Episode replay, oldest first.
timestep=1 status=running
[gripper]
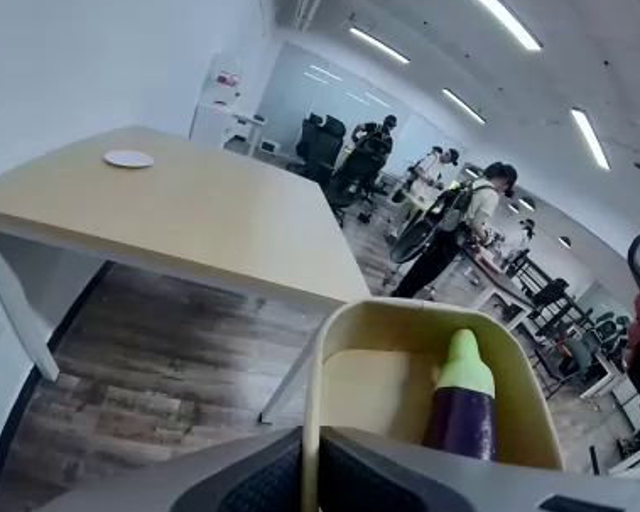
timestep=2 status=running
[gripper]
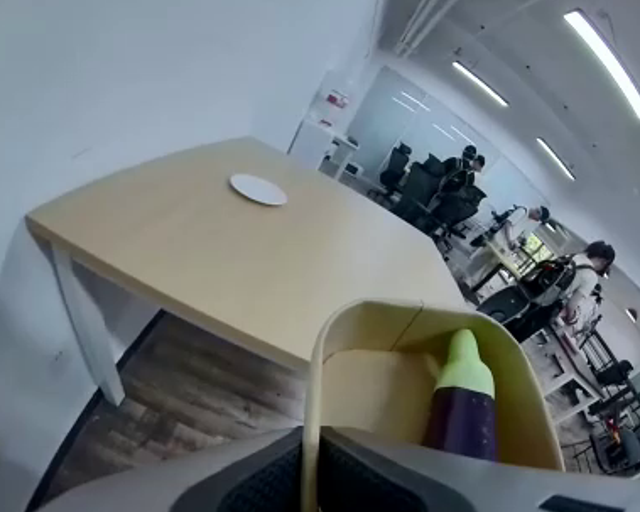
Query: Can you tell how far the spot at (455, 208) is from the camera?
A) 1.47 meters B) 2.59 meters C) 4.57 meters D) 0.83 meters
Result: B
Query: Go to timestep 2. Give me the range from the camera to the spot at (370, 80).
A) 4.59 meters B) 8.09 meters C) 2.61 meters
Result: A
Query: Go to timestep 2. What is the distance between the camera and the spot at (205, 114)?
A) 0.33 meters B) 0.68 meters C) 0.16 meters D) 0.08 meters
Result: B
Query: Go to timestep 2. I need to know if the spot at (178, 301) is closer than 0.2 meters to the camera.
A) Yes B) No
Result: B
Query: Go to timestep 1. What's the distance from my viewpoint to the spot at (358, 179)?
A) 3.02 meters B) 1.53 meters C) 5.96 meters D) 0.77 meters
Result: A
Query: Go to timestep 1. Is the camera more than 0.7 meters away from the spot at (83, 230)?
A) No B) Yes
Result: A
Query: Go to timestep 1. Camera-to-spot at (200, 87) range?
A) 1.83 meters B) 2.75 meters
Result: A
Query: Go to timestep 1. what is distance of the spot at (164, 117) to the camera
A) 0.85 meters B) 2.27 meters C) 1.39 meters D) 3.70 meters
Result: C
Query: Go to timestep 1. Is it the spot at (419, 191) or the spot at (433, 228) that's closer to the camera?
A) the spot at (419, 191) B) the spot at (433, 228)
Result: B
